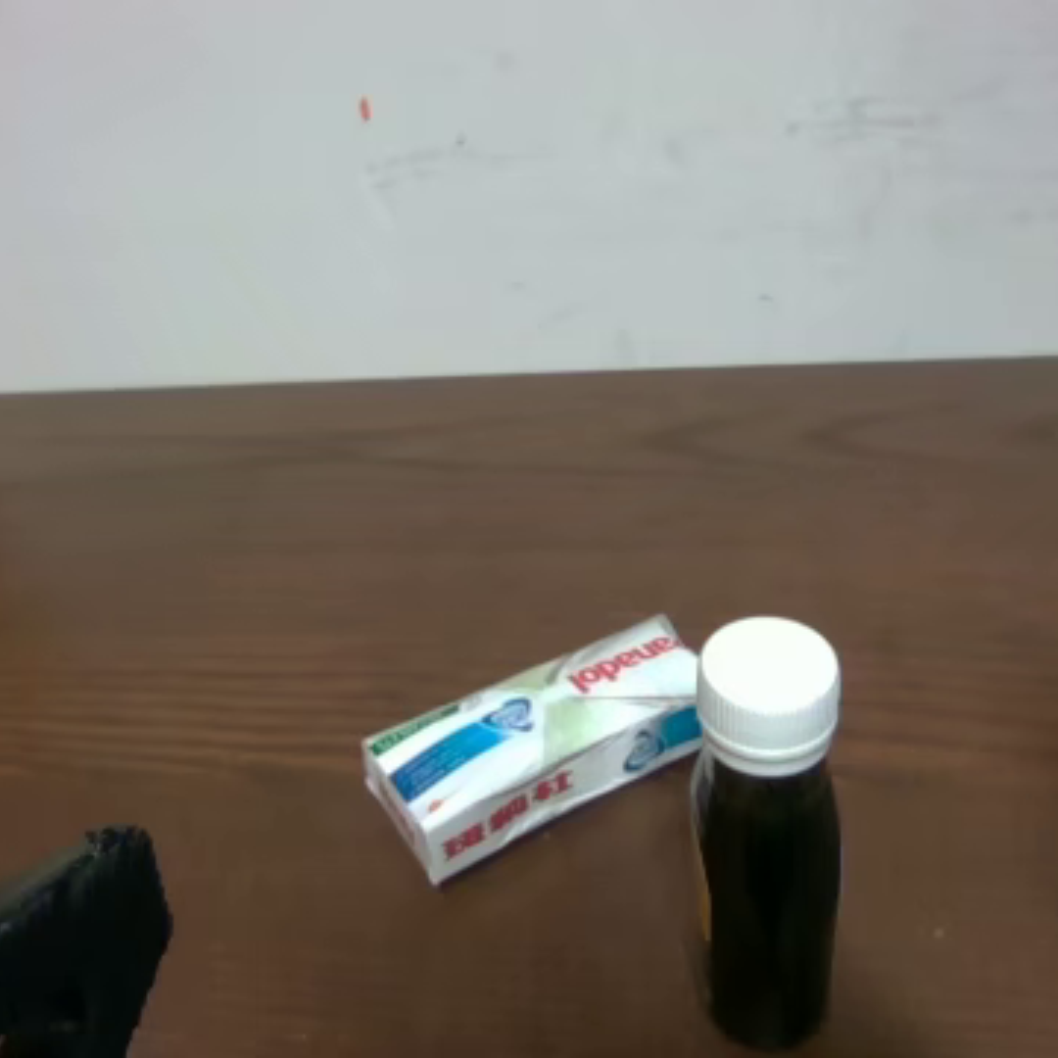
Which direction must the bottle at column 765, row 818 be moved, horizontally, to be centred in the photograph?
Left
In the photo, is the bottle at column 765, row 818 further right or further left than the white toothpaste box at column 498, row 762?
Right
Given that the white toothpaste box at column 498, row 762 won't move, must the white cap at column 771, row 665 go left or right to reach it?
Left
